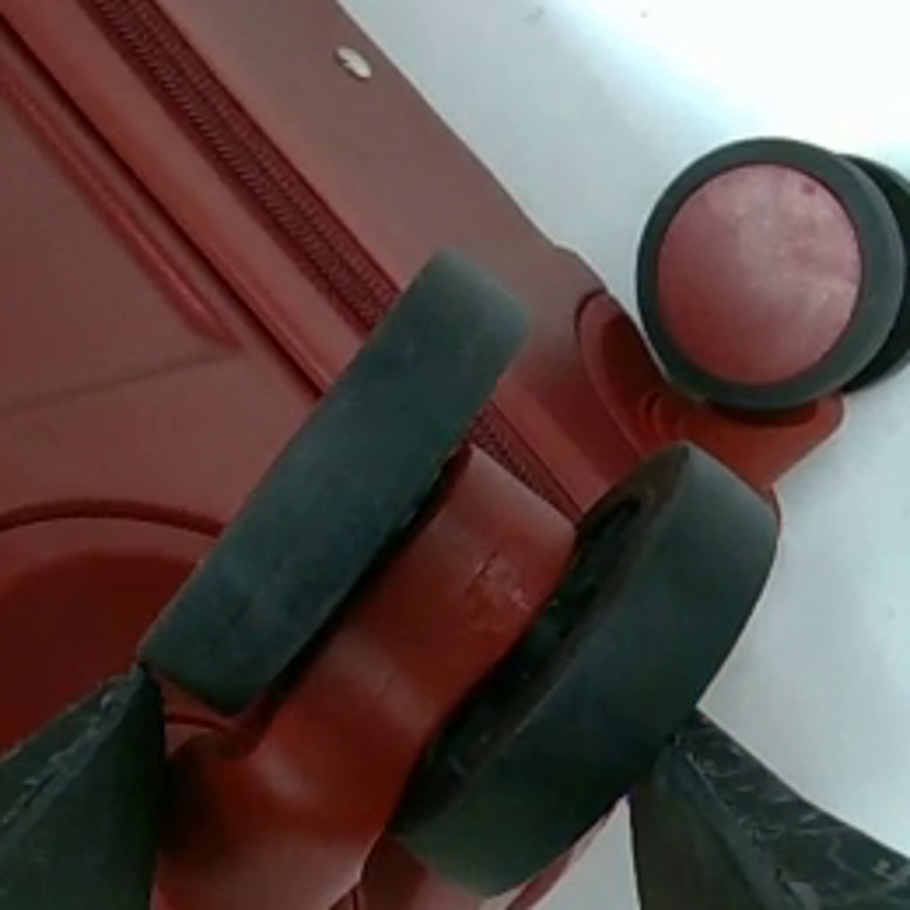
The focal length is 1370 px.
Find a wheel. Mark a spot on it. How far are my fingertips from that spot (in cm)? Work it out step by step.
Where the fingertips would meet: at (396, 715), depth ≈ 14.9 cm
Wheel: at (575, 712), depth ≈ 12.1 cm
Ahead = object depth - fingertip depth = 12.1 - 14.9 = -2.8 cm
Right of the fingertips ≈ 1.7 cm
Down from the fingertips ≈ -0.3 cm
Total distance = sqrt(ahead^2 + right^2 + down^2) = sqrt((-2.8)^2 + 1.7^2 + (-0.3)^2) = 3.3 cm
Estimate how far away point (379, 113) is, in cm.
31.1
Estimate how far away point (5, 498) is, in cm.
17.1
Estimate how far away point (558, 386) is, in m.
0.285
